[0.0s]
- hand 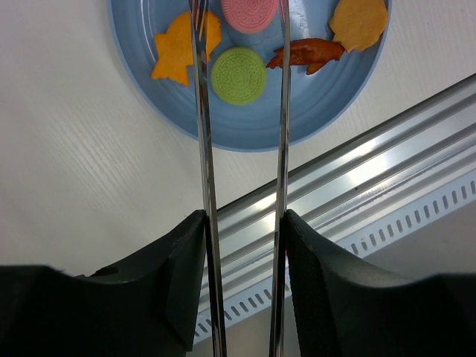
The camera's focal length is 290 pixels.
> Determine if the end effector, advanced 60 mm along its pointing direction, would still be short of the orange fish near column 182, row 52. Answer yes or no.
yes
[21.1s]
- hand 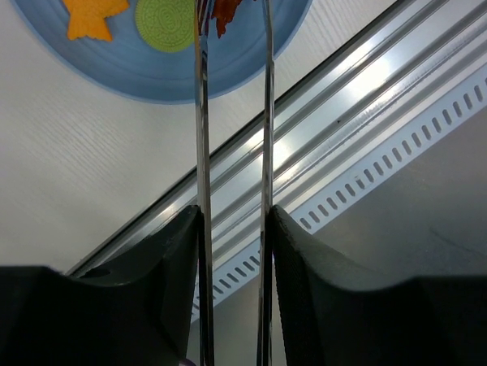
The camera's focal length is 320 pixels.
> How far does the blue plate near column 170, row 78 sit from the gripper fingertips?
132 mm
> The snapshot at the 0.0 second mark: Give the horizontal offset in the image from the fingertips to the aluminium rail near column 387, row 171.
right: 146 mm
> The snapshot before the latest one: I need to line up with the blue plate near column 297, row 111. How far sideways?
right: 46 mm
